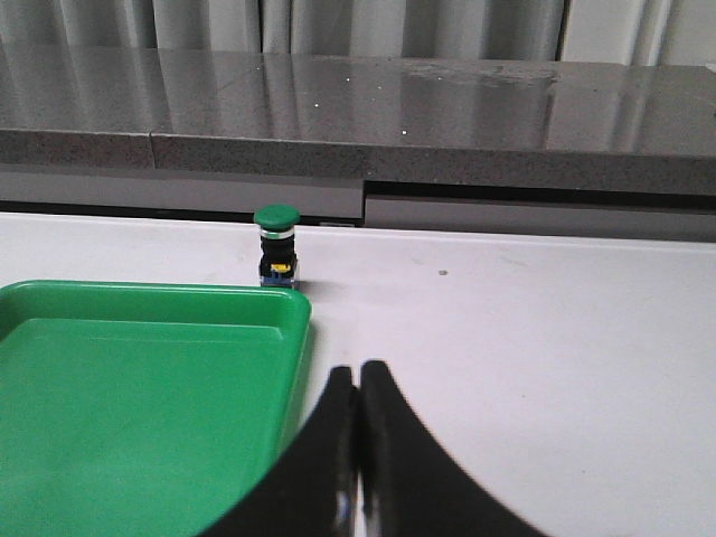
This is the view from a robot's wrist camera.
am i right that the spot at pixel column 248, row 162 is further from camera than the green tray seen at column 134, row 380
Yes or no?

yes

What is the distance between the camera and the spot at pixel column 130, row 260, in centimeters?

53.8 centimeters

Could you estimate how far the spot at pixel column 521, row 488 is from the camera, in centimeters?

31.4 centimeters

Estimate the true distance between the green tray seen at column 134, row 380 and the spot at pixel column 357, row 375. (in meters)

0.166 meters

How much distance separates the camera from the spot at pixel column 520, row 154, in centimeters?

55.4 centimeters

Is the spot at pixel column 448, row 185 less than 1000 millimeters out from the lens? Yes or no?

yes

